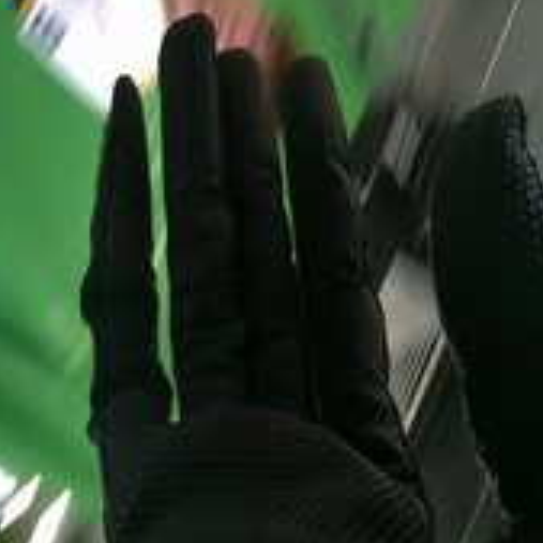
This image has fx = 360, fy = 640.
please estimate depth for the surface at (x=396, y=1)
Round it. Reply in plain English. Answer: About 1.5 m from the camera.
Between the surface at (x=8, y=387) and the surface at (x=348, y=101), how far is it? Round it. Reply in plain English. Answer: It comes to 1.4 m.
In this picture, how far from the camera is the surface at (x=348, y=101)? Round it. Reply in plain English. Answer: Somewhere near 1.5 m.
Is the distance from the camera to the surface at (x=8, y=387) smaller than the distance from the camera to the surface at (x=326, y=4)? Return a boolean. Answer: true
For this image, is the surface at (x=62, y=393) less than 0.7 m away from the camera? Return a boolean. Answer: false
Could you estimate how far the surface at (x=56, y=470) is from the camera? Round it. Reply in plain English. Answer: The surface at (x=56, y=470) sits about 1.3 m away.
